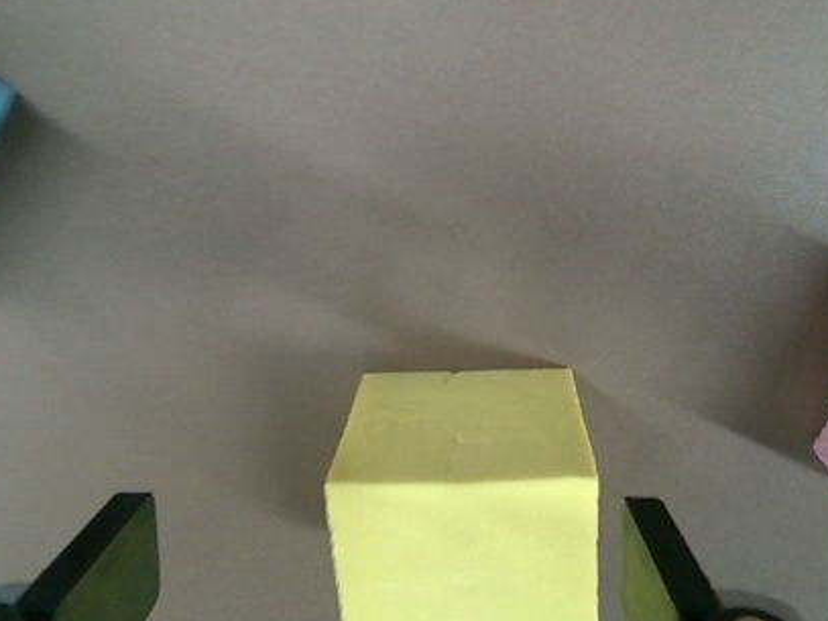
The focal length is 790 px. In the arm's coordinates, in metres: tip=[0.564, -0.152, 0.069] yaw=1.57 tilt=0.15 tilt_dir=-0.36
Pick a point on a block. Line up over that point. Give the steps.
Block: at (460, 479)
Going straight down, the gripper lands at: (395, 504)
Error right in the picture ≈ 0.015 m
Error up in the picture ≈ 0.005 m
Picture right, in the arm's axes = (cos(yaw), sin(yaw)) = (cos(1.57), sin(1.57)) = (0.001, 1.000)
Picture up, in the arm's axes = (-sin(yaw), cos(yaw)) = (-1.000, 0.001)
Move = error right × picture right + error up × picture up = 0.015 × (0.001, 1.000) + 0.005 × (-1.000, 0.001) = (-0.005, 0.015) m
New position = tip + move = (0.564, -0.152) + (-0.005, 0.015) = (0.559, -0.137) m
Length of the move = √((-0.005)² + 0.015²) = 0.016 m
Lined up already (within 0.02 m)? 0.016 < 0.02, so yes
